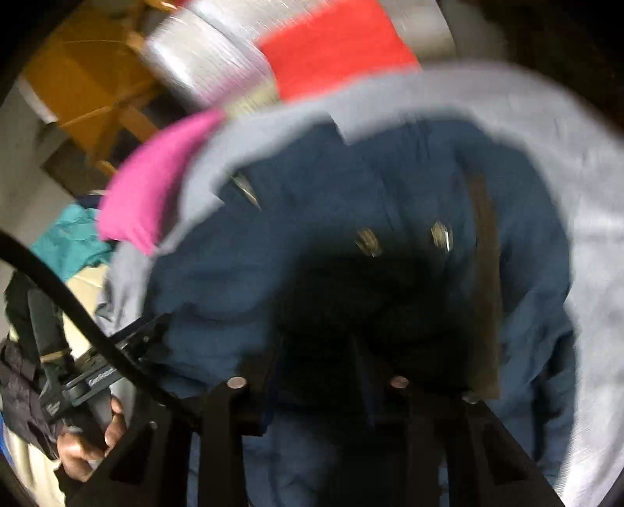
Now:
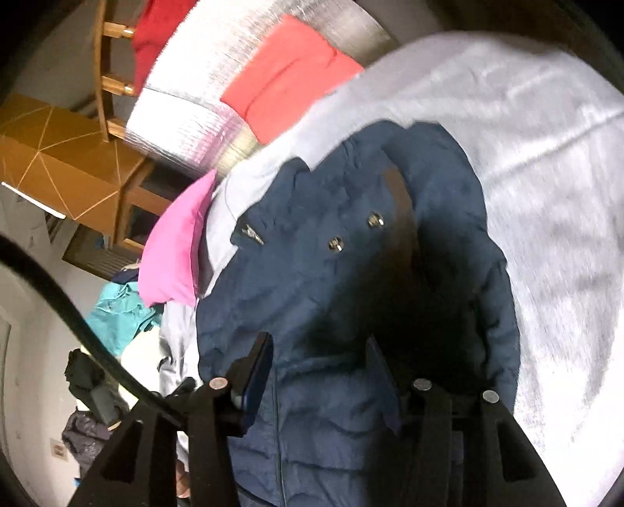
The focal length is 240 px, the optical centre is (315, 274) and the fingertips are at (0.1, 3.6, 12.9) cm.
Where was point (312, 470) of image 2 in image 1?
out of view
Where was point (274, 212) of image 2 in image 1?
[286, 176]
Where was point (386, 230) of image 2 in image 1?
[454, 252]
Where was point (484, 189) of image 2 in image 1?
[569, 246]
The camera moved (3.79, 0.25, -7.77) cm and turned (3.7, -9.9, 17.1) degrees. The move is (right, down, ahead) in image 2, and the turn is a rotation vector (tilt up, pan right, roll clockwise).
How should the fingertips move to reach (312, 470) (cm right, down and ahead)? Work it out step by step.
In image 1: out of view, so can't triangulate
Depth by eye ≈ 16.2 cm
Right of the camera ≈ -0.3 cm
Down from the camera ≈ 17.7 cm
From the fingertips = (right, down, depth) - fingertips = (-0.3, 17.7, 16.2) - (0.1, 3.6, 12.9) = (-0.4, 14.1, 3.3) cm
Is that point where the fingertips would close? no
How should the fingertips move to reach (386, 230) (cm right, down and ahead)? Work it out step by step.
In image 1: (454, 252)
Lens distortion: too large to triangulate
Depth by eye ≈ 17.1 cm
Right of the camera ≈ 5.2 cm
Down from the camera ≈ -3.3 cm
From the fingertips = (right, down, depth) - fingertips = (5.2, -3.3, 17.1) - (0.1, 3.6, 12.9) = (5.1, -6.9, 4.2) cm
Is that point where the fingertips would close? no
